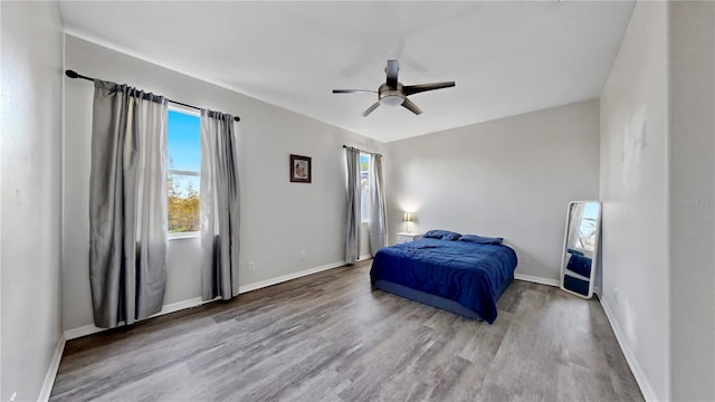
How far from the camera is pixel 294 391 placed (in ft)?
5.31

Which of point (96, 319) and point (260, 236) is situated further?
point (260, 236)

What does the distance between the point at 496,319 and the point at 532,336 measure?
14.1 inches

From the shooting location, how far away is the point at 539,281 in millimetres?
3799

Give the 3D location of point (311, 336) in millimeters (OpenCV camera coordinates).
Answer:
(-421, 1232, 2258)

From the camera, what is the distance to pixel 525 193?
3.97m

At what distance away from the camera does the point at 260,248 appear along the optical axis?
3.55m

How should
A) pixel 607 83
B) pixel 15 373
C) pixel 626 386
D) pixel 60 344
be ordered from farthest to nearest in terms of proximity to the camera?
pixel 607 83
pixel 60 344
pixel 626 386
pixel 15 373

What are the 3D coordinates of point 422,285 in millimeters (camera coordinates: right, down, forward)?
(777, 1003, 2957)

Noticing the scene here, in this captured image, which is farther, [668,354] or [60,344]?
[60,344]

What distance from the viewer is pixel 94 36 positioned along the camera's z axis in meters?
2.21

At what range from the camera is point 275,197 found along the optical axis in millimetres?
3734

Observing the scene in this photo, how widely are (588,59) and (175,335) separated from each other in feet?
15.7

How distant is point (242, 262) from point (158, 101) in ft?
6.87

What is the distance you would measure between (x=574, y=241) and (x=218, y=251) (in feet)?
15.4

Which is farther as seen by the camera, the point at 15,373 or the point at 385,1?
the point at 385,1

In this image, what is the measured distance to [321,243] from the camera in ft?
14.5

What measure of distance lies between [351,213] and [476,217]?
2.27 metres

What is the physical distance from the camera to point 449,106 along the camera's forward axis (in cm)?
367

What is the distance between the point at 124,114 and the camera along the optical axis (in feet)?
7.70

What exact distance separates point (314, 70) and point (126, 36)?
5.44ft

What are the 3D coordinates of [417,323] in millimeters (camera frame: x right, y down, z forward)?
(604, 1237, 2514)

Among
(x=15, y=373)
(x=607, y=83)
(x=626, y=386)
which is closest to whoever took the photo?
(x=15, y=373)
